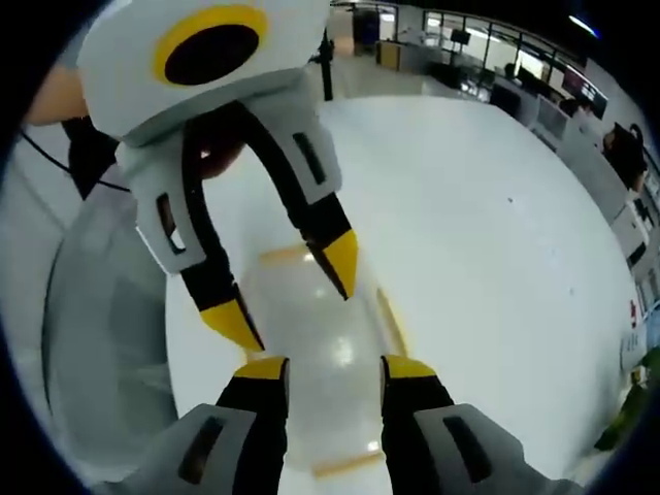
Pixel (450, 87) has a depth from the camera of 280.5 cm.
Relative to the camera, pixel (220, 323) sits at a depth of 10.2 cm.
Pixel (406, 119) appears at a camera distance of 45.0 cm.
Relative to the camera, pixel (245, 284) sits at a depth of 24.4 cm.
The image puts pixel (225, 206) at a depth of 31.6 cm.
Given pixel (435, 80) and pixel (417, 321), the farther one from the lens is pixel (435, 80).
